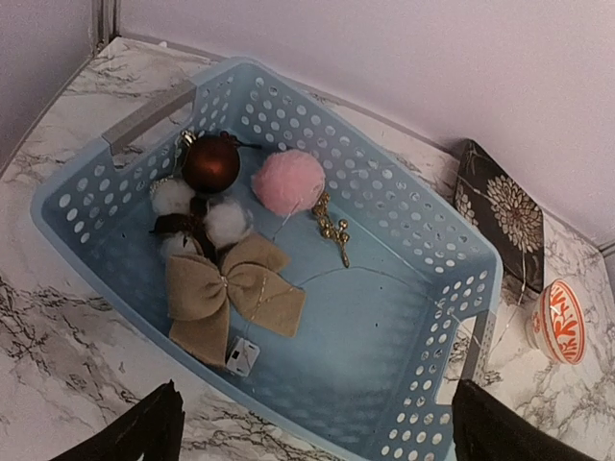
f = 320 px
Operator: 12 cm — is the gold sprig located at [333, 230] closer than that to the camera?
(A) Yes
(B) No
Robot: (B) No
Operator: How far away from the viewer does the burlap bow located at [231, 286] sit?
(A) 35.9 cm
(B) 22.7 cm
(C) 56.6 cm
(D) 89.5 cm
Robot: (B) 22.7 cm
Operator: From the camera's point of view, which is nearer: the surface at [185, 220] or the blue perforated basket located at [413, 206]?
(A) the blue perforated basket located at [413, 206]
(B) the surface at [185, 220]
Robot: (B) the surface at [185, 220]
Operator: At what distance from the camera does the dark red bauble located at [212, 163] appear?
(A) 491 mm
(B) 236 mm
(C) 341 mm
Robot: (B) 236 mm
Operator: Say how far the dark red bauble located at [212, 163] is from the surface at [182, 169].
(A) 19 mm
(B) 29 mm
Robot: (B) 29 mm
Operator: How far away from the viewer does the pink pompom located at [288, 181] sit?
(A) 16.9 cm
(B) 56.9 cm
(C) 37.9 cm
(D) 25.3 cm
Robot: (D) 25.3 cm
